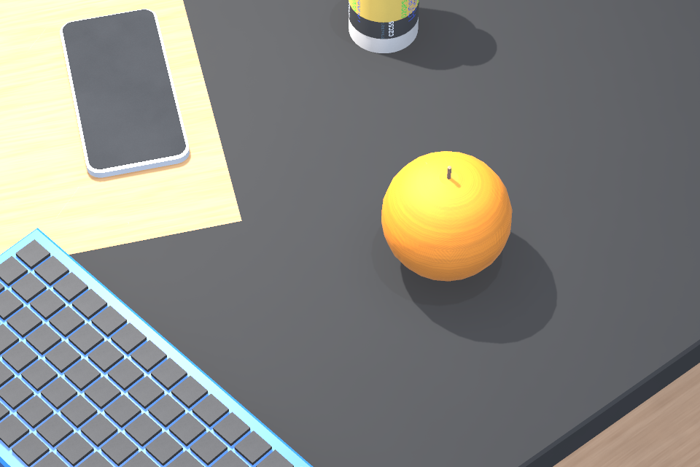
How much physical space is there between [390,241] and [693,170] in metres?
0.232

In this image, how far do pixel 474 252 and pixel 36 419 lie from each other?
29.0cm

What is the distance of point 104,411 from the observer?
3.643ft

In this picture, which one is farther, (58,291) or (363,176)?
(363,176)

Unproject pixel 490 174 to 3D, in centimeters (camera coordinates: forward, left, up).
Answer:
(115.6, -9.0, 3.8)

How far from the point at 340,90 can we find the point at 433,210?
191mm

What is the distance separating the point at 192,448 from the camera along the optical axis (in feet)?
3.584

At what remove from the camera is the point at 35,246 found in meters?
1.187

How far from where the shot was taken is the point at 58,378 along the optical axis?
1124mm

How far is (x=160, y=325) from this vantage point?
116.9cm

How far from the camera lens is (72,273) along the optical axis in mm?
1173

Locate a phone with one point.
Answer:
[123, 93]

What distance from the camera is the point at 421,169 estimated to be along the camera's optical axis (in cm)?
115.0

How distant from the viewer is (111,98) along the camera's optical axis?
1.278 meters

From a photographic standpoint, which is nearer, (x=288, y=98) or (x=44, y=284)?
(x=44, y=284)

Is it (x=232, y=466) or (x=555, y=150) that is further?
(x=555, y=150)

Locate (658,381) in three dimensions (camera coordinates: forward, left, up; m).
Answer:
(1.157, -0.197, -0.095)

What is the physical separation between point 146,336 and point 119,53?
25.6 cm
